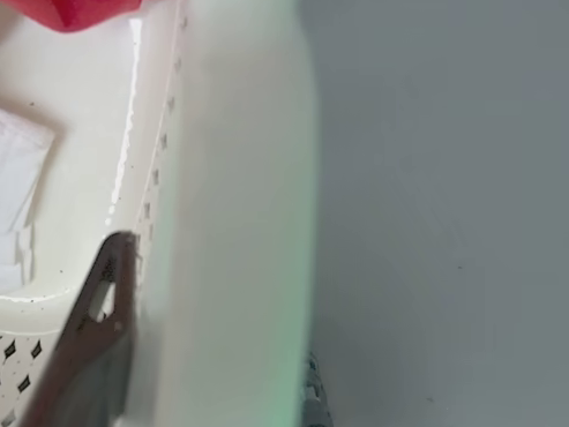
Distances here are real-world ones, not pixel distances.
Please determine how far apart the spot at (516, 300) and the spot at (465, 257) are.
~5.7 cm
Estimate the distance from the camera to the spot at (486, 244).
I'd estimate 50.0 cm.
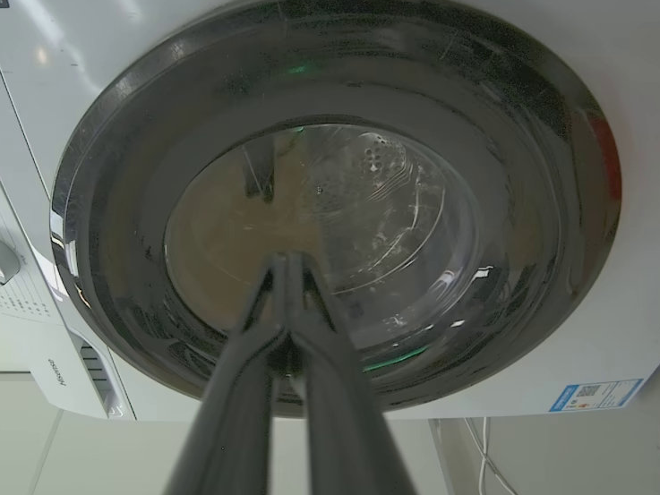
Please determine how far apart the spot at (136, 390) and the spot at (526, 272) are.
~47.9 cm
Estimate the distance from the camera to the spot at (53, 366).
I'd estimate 52.5 cm.
